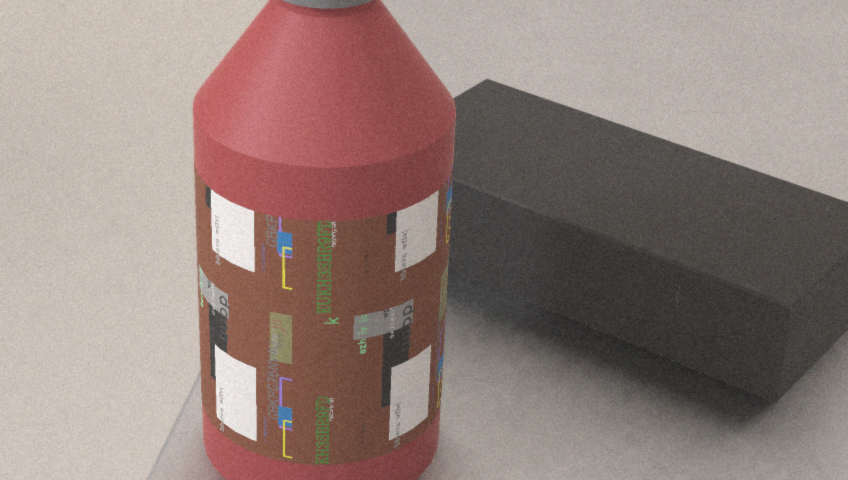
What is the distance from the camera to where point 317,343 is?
1.516 feet

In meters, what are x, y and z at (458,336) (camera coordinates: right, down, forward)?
(0.011, 0.031, 0.566)

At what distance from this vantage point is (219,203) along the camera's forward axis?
1.489 ft

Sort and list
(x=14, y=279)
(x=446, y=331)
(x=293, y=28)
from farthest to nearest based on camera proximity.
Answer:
(x=14, y=279)
(x=446, y=331)
(x=293, y=28)

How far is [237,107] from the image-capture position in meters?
0.44

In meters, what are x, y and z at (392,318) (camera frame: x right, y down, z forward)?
(-0.008, 0.021, 0.465)

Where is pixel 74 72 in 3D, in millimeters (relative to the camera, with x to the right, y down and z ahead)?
(-470, -225, 2392)

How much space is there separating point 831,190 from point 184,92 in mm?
1766

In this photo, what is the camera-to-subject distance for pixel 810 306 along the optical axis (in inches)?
21.10

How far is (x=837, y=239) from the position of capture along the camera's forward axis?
0.56 meters

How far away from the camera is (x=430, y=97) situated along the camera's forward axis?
1.489 feet

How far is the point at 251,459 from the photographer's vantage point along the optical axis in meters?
0.49

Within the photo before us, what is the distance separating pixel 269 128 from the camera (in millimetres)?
438

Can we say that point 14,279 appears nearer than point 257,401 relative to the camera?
No

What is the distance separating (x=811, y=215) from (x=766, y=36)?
0.23 meters

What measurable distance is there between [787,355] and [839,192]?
0.14 meters

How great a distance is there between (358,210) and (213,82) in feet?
0.17

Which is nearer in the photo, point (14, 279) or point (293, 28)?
point (293, 28)

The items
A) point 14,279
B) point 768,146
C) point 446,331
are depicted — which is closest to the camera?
point 446,331

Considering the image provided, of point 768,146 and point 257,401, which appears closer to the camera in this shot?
point 257,401

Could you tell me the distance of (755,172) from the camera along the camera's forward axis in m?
0.59

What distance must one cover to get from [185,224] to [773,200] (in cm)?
152.9

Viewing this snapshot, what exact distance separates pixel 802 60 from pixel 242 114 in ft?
1.25
